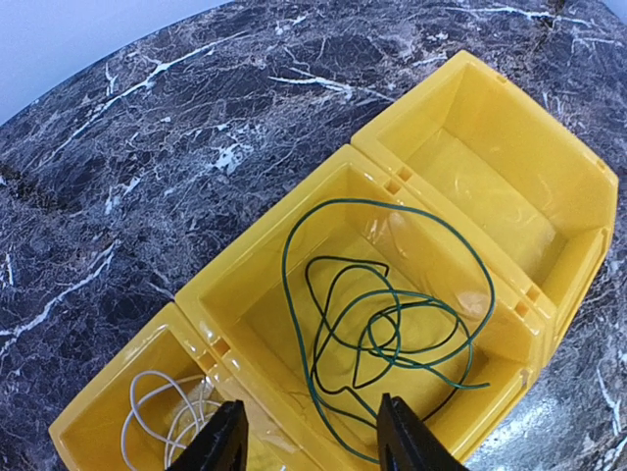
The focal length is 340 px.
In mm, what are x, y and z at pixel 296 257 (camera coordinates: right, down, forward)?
(-6, 13, 216)

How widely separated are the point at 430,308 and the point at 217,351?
14.2 centimetres

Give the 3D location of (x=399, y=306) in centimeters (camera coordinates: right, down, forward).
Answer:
(6.1, 4.5, 21.1)

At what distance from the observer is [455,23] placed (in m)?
0.307

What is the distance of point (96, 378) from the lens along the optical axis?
0.141m

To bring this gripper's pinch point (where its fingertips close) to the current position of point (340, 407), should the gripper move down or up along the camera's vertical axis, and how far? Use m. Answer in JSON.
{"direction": "down", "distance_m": 0.055}

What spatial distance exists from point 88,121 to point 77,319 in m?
0.216

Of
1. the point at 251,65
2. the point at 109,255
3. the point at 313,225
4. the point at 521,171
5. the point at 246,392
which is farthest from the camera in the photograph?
the point at 251,65

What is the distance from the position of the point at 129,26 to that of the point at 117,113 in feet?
0.524

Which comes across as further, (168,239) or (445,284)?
(168,239)

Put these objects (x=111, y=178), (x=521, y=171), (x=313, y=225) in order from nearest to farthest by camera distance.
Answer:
(x=313, y=225) → (x=521, y=171) → (x=111, y=178)

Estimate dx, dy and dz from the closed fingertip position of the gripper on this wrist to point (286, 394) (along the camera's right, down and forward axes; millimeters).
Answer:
(-11, 18, 50)

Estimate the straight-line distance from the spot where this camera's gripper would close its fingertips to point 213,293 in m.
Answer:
0.085

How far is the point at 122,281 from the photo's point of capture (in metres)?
0.242

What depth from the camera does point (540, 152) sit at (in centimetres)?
18.9

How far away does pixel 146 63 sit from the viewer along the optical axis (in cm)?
32.5

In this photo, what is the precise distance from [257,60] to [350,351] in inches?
11.01

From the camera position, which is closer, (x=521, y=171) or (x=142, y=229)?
(x=521, y=171)

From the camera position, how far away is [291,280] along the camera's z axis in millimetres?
227

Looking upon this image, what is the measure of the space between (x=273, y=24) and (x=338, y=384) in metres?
0.358

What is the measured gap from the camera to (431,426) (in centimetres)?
18.5

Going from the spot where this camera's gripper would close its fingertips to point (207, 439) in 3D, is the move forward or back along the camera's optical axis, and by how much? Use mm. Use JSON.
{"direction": "back", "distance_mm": 23}

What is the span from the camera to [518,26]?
305mm

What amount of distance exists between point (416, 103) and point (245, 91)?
0.176 m

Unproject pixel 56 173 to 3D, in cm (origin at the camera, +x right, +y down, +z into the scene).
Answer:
(-26.7, -6.8, 28.8)

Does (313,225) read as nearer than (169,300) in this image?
Yes

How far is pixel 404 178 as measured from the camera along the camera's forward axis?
6.34 inches
